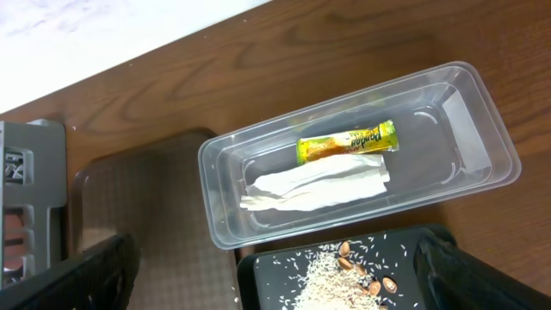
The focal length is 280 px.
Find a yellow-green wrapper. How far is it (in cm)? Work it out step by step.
Location: (374, 139)
Edge pixels: (297, 154), (395, 134)
Span in the image = √((395 − 297)² + (154 − 134)²) = 100 px
Actual span ≈ 12.9 cm
Distance = focal length × actual span / span in the image = 280 × 12.9 / 100 = 36.1 cm
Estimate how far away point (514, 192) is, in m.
0.33
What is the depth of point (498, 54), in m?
0.36
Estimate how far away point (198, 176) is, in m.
0.45
